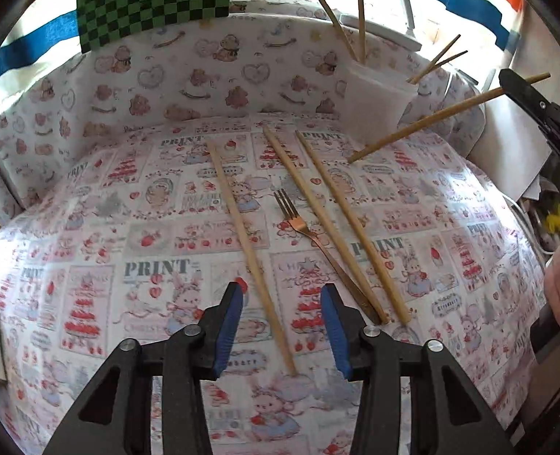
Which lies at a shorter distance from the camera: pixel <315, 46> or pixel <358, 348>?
Pretty sure it's pixel <358, 348>.
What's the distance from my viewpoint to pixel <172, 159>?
0.213 m.
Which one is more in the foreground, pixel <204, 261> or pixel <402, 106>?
Pixel <204, 261>, by the look of it.
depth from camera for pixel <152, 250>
Roughly 0.149 m from the viewpoint.
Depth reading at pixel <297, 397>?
Approximately 0.102 m.
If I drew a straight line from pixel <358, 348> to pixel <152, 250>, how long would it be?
The distance is about 0.151 m.
